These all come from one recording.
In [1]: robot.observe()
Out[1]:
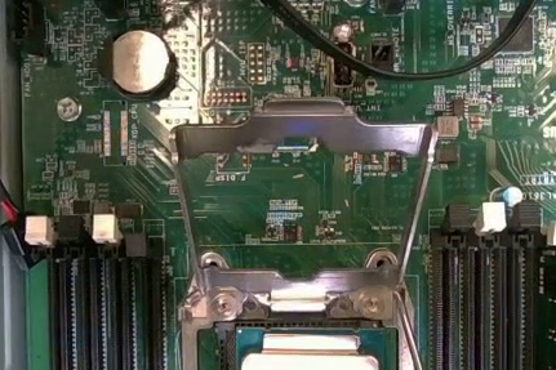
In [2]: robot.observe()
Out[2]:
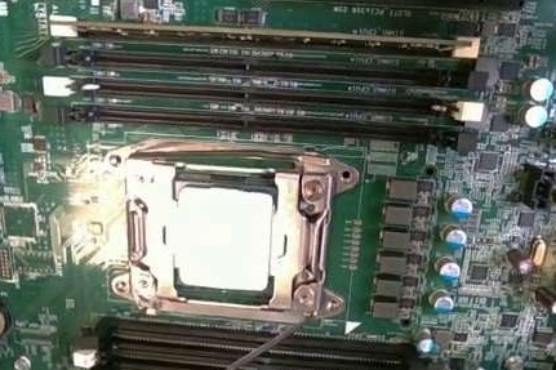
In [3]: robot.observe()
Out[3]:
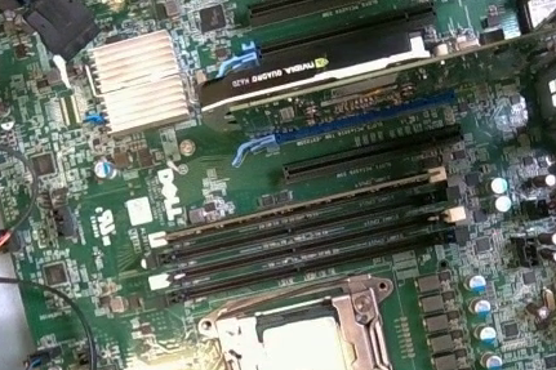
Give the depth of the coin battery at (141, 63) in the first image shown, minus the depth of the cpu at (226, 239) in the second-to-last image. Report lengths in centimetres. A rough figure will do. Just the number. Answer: -5
